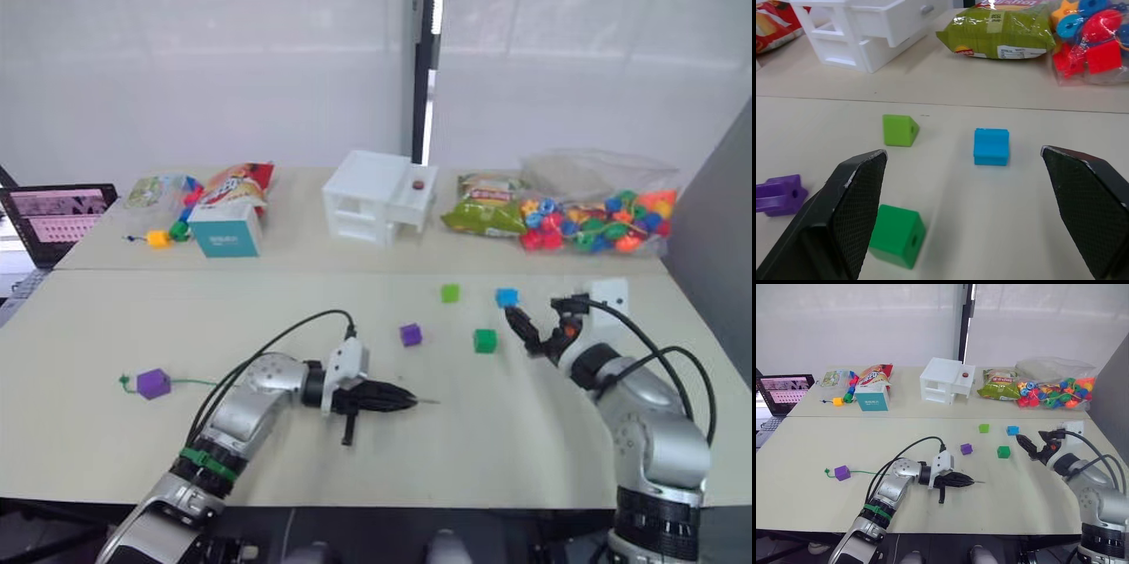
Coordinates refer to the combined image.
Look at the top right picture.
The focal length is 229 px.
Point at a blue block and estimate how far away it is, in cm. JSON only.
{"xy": [992, 146], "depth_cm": 19.1}
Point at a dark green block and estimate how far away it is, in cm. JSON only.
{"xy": [897, 235], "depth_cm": 13.6}
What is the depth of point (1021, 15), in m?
0.30
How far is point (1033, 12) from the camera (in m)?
0.30
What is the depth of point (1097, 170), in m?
0.07
